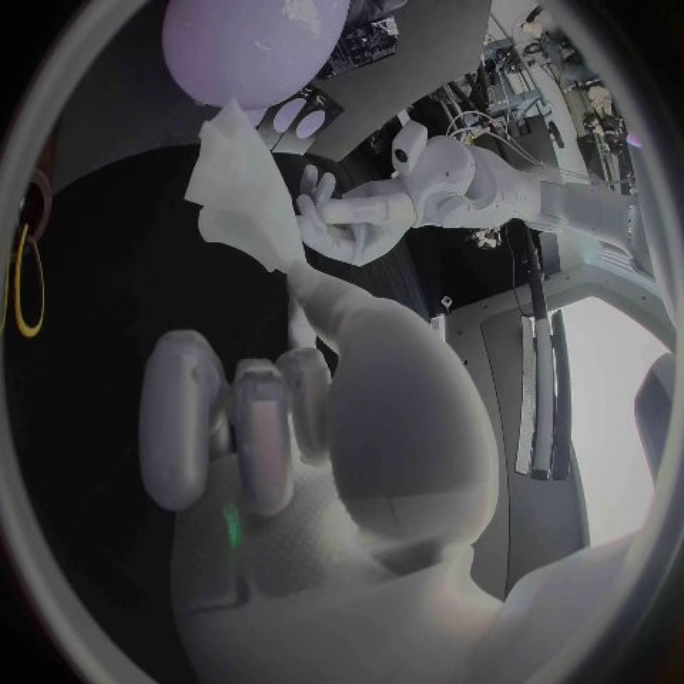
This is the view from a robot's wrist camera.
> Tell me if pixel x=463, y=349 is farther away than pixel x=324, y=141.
yes
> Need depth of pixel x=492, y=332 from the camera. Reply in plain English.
In camera coordinates, pixel x=492, y=332 has a depth of 194.3 cm.
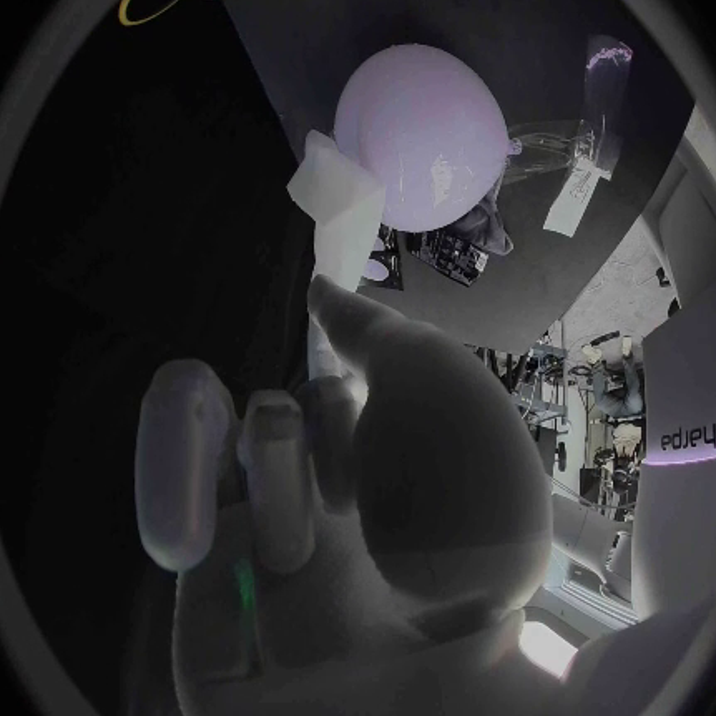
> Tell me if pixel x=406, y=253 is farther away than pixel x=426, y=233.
yes
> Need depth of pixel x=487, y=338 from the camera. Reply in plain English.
In camera coordinates, pixel x=487, y=338 has a depth of 64.1 cm.
